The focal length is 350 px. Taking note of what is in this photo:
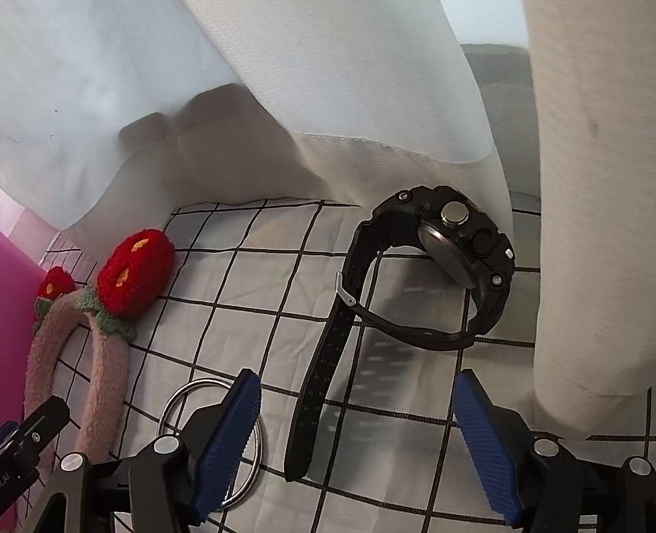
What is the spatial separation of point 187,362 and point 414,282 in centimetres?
13.5

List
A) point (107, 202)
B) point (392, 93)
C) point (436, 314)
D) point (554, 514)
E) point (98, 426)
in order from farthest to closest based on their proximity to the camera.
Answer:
point (107, 202) → point (98, 426) → point (436, 314) → point (392, 93) → point (554, 514)

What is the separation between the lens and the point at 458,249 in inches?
4.53

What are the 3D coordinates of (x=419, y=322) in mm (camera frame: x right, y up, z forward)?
(40, -24, 148)

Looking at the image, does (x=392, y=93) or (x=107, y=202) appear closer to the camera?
(x=392, y=93)

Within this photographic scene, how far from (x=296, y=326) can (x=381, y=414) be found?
0.061 meters

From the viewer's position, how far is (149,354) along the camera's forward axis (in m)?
0.201

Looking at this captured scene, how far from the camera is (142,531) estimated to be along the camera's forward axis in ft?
0.146

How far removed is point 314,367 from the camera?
0.136 m

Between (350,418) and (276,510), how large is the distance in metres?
0.057

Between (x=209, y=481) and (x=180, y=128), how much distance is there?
0.731 ft

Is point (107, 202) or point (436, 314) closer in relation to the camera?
point (436, 314)

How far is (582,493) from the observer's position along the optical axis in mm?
47

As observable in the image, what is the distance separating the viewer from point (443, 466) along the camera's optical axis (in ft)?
0.378

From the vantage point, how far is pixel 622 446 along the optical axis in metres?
0.088

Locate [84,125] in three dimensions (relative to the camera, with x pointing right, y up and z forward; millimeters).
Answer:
(-174, 103, 186)

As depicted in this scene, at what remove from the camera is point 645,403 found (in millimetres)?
91

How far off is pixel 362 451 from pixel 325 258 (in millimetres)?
100

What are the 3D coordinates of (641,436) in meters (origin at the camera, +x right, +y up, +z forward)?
(0.128, -0.068, 0.085)

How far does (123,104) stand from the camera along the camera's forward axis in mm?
206

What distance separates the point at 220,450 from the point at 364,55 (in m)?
0.119

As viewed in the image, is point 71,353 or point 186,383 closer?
point 186,383

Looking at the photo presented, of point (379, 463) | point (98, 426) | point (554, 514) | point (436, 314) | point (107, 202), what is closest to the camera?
point (554, 514)
